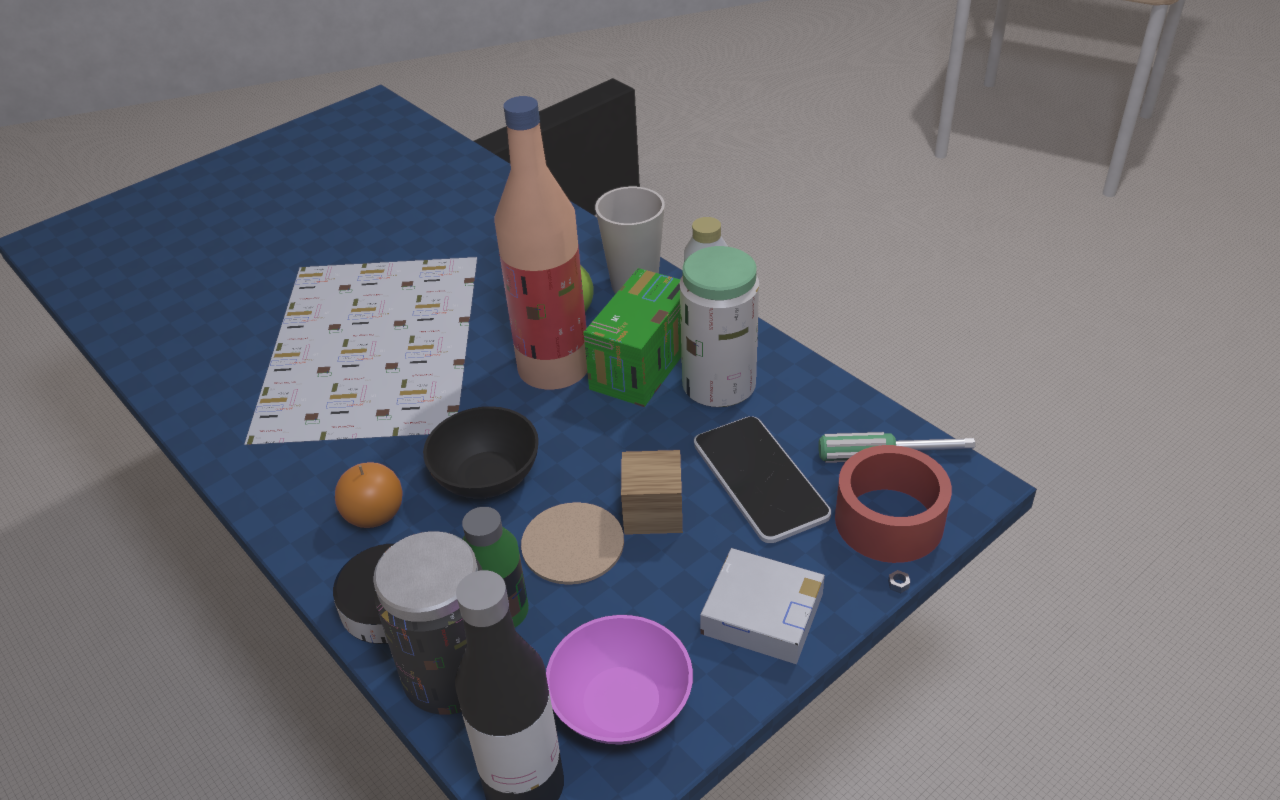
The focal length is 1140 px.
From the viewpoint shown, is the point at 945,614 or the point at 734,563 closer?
the point at 734,563

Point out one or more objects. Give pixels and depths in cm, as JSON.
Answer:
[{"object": "bottle", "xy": [539, 259], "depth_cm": 105.6}]

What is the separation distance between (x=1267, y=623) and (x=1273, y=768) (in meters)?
0.244

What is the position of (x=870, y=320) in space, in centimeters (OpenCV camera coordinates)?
(44.8, -15.5, 221.0)

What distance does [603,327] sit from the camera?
1113mm

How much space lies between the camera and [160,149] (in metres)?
2.824

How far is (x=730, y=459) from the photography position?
1070mm

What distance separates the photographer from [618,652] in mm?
913

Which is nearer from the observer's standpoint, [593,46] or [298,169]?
[298,169]

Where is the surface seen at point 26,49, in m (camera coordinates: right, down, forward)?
(-1.534, -0.877, 2.843)

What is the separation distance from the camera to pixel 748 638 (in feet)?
2.995

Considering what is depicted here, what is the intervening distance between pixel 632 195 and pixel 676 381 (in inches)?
8.90

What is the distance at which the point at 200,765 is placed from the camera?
1566 millimetres

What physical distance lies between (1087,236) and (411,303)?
1640 mm

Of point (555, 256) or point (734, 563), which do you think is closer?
point (734, 563)

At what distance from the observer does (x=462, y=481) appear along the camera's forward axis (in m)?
1.070

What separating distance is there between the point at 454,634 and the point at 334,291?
60.6 cm

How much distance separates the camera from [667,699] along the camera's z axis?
2.892 feet
